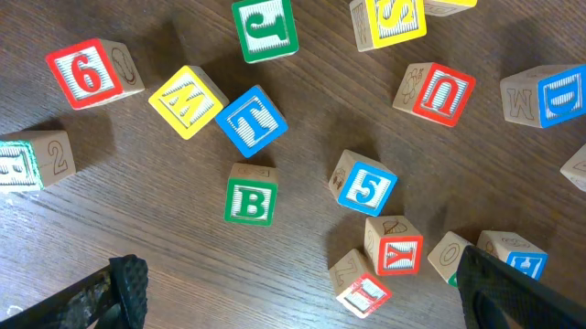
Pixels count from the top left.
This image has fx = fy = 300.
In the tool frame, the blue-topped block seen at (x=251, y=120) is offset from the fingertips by 2.3 cm to the left, 2.1 cm up and 9.2 cm forward.
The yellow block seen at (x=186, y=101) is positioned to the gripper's left.
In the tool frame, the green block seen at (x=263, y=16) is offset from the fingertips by 1.5 cm to the left, 7.4 cm up and 10.0 cm forward.
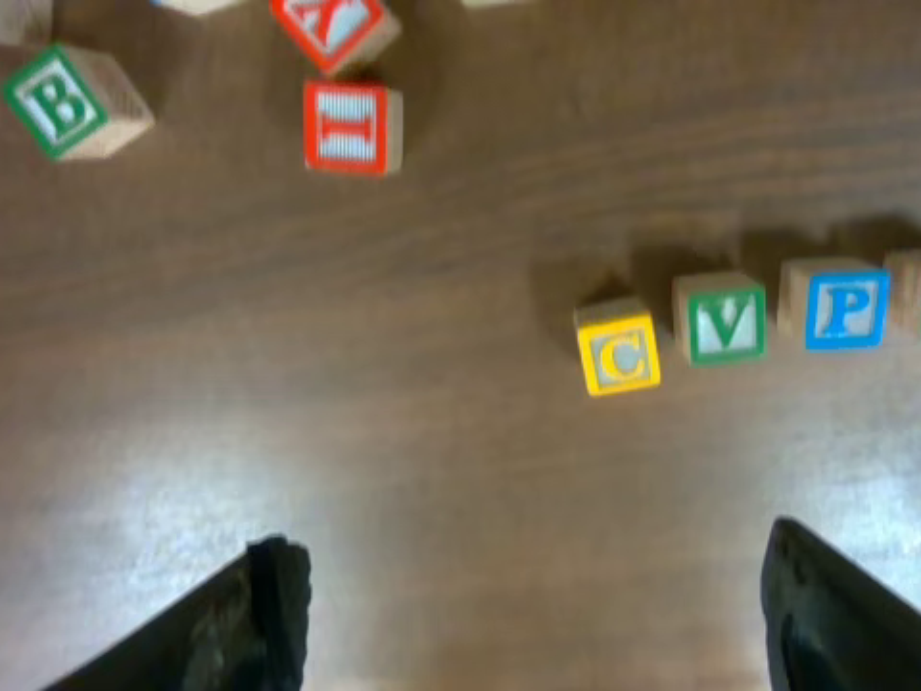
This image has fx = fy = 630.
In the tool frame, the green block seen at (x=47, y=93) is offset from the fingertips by 17.0 cm to the left, 5.6 cm up and 17.1 cm forward.
